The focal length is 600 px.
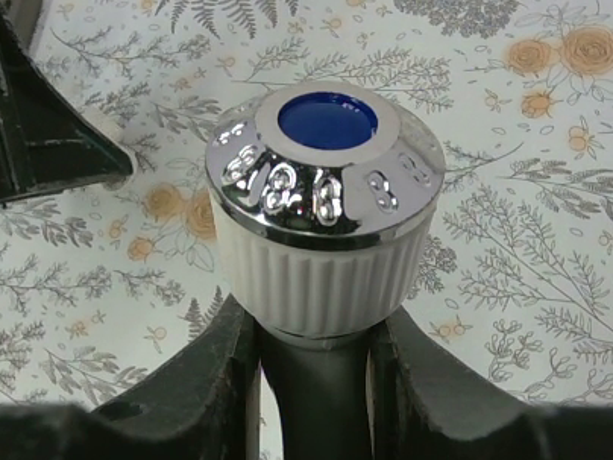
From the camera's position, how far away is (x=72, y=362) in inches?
16.42

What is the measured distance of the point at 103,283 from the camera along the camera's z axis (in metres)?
0.432

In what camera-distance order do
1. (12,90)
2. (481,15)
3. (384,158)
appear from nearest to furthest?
(384,158)
(12,90)
(481,15)

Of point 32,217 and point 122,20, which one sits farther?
point 122,20

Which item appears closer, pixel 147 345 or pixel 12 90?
pixel 12 90

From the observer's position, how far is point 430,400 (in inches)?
3.07

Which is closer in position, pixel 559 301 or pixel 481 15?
pixel 559 301

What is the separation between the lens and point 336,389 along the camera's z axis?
115 millimetres

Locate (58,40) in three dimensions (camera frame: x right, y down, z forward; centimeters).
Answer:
(-21.7, -16.6, 52.3)

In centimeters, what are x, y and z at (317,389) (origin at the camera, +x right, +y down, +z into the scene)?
(0.2, 3.1, 11.5)

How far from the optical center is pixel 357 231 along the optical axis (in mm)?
84

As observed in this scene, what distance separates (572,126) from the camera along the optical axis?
0.386 meters

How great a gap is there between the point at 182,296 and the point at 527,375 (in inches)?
9.02

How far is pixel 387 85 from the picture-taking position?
429 mm

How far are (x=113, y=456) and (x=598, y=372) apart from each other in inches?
13.75

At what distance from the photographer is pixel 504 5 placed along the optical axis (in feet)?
1.404

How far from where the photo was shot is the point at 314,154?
0.087 meters

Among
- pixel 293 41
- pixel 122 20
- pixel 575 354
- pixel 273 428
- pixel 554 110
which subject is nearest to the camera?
pixel 575 354

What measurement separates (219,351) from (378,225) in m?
0.036

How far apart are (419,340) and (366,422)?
0.097 ft

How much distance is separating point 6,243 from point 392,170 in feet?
1.474

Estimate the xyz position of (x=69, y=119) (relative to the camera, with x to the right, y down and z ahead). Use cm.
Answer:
(-13.3, -6.2, 33.5)

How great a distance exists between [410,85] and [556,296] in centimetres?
17.8
